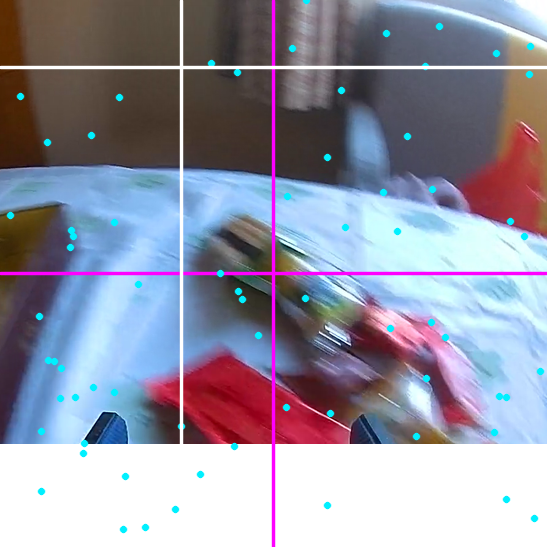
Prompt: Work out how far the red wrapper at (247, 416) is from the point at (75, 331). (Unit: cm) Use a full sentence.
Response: The actual distance between the red wrapper at (247, 416) and the point at (75, 331) is close to 15 cm.

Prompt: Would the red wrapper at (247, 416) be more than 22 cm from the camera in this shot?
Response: no

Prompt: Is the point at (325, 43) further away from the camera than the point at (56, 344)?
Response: yes

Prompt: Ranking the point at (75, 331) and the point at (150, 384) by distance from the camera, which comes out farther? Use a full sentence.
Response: As for the point at (75, 331) and the point at (150, 384), the farther away is the point at (75, 331).

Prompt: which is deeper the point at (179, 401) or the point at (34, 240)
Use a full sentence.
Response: For the point at (179, 401) versus the point at (34, 240), the deeper object is the point at (34, 240).

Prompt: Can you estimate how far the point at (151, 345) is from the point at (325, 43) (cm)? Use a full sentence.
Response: The straight-line distance between the point at (325, 43) and the point at (151, 345) is 100 cm.

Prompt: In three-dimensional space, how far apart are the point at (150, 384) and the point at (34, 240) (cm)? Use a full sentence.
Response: From the point at (150, 384) to the point at (34, 240) it is 22 cm.

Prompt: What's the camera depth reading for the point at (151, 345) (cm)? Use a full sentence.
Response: Looking through the camera, the point at (151, 345) is about 24 cm away.

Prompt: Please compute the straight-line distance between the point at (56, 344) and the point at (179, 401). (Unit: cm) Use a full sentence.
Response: The straight-line distance between the point at (56, 344) and the point at (179, 401) is 12 cm.

